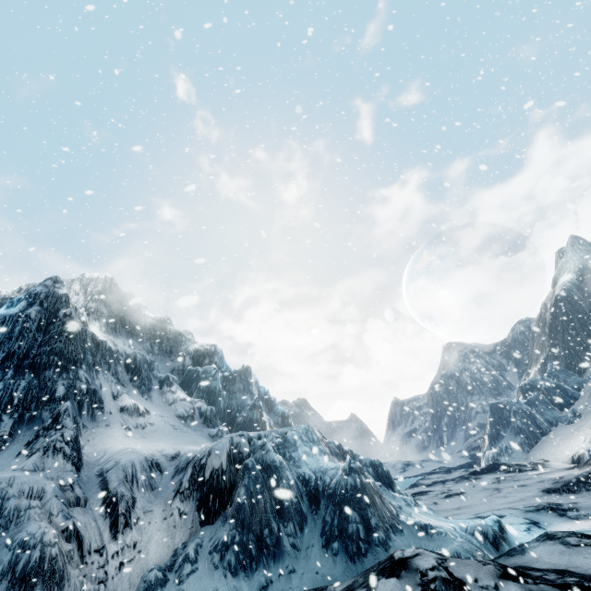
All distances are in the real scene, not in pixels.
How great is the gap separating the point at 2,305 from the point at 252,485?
116 ft

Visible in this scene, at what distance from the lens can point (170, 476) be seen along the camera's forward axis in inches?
510

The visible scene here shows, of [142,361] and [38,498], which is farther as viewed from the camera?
[142,361]

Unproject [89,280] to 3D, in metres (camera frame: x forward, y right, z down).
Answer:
(36.72, -25.65, -1.89)

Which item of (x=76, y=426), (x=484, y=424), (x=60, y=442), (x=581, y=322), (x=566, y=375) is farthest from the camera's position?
(x=484, y=424)

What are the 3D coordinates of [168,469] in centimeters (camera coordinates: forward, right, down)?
(1362, -585, 802)

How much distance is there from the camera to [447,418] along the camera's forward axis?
78875 millimetres

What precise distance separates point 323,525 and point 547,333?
57.5 meters

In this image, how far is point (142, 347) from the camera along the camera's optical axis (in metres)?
34.3

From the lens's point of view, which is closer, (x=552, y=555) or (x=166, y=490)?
(x=552, y=555)

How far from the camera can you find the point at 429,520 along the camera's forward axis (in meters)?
11.1

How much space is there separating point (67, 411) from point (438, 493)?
23668 mm

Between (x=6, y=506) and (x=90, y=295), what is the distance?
31.3 m

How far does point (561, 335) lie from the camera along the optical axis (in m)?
47.4

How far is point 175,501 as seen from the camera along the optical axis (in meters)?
11.0

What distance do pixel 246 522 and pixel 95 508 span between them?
16.6 ft

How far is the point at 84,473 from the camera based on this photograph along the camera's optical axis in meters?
12.0

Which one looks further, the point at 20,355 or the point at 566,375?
the point at 566,375

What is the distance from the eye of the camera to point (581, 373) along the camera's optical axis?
138ft

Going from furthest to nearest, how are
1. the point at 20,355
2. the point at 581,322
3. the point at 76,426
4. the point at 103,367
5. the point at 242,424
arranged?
the point at 581,322 → the point at 242,424 → the point at 103,367 → the point at 20,355 → the point at 76,426

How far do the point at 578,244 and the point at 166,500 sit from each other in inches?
2993

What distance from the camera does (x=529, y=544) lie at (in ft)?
27.0

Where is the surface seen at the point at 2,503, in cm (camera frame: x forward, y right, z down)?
(801, -795, 564)
